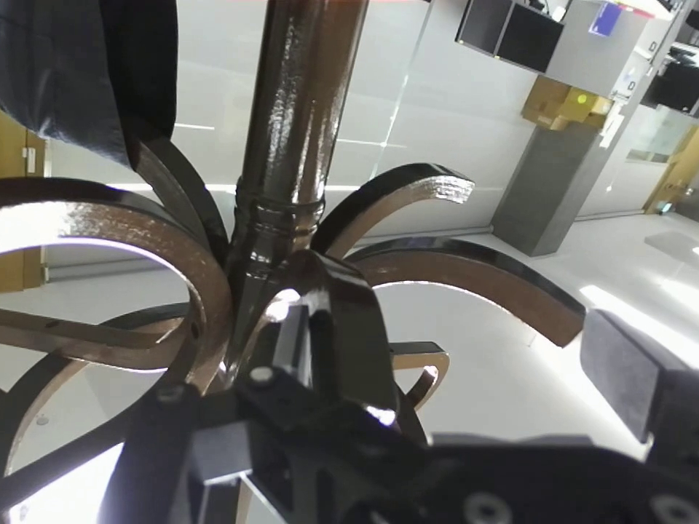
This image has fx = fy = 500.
The surface at [209, 95] is at a depth of 237.5 cm.
Of the surface at [100, 279] and the hoodie at [70, 73], the lower depth value goes to the hoodie at [70, 73].
Between the pole at [303, 95] and the surface at [4, 200], the one that comes first in depth is the surface at [4, 200].
The camera's distance to the surface at [528, 228] is greater than its distance to the surface at [308, 52] by 439.1 cm.
The Euclidean distance from the hoodie at [70, 73] to the pole at [303, 95] measures 11.5 cm.
The camera's distance to the surface at [412, 76] is greater than its distance to the surface at [245, 190] by 290.6 cm.
Taking depth into account, the surface at [528, 228] and the surface at [308, 52] are 469.9 cm apart.
